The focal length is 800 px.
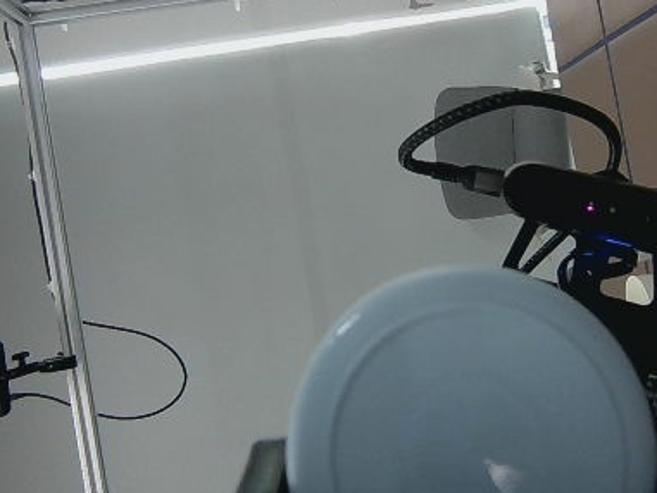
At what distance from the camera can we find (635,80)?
110.3cm

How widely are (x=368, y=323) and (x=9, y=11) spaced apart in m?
1.37

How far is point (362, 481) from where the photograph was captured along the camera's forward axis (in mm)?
144

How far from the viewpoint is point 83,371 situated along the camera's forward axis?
1.43 m

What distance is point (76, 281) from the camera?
4.772 feet

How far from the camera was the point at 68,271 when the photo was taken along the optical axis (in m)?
1.41

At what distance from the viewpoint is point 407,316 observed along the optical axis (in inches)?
5.80

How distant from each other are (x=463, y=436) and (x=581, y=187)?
19.0cm

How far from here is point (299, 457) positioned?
14.7 centimetres

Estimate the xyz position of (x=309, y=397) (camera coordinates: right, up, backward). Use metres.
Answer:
(-0.003, -0.027, -0.149)

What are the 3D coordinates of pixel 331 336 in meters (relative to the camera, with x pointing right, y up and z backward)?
(0.001, -0.017, -0.153)

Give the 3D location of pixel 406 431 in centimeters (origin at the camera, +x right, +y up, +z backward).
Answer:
(1.4, -3.3, -14.5)

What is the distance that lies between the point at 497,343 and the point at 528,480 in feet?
0.08

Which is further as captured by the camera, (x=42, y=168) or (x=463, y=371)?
(x=42, y=168)

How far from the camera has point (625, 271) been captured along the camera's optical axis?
313 millimetres

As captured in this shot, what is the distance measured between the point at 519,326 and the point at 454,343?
0.041 ft

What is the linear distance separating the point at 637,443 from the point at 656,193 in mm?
188

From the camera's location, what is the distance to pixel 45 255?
141.0cm
